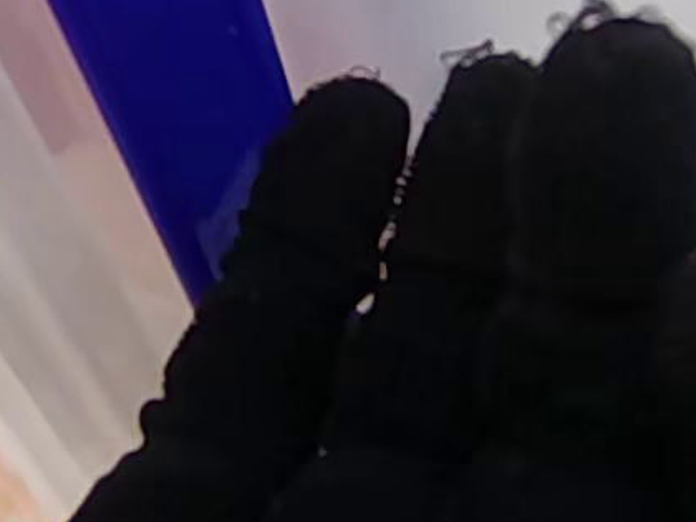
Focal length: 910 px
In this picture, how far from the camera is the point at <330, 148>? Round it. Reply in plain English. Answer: Roughly 10 centimetres.
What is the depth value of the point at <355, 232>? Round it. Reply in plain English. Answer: About 10 centimetres from the camera.
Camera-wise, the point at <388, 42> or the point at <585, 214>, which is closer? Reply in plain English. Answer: The point at <585, 214>, by the look of it.
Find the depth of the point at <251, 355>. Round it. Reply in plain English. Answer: 9 centimetres, roughly.
